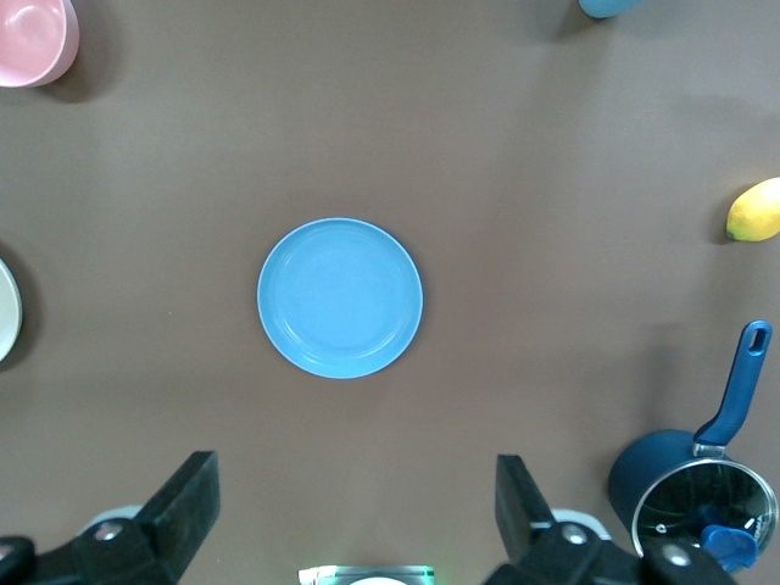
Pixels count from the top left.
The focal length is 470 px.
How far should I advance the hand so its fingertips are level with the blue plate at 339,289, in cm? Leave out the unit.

42.5

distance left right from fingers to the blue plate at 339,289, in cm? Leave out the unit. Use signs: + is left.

+5.1

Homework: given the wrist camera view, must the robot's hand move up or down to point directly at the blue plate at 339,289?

up

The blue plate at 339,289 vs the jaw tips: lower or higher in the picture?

higher

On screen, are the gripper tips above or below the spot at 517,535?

above

